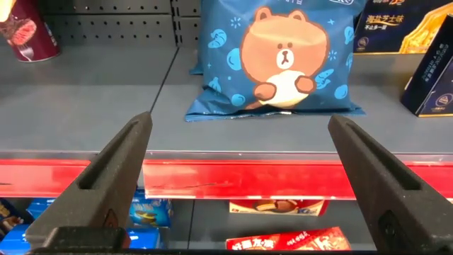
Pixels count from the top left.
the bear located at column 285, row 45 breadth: 3.7 inches
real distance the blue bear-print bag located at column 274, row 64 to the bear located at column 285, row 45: 0.9 inches
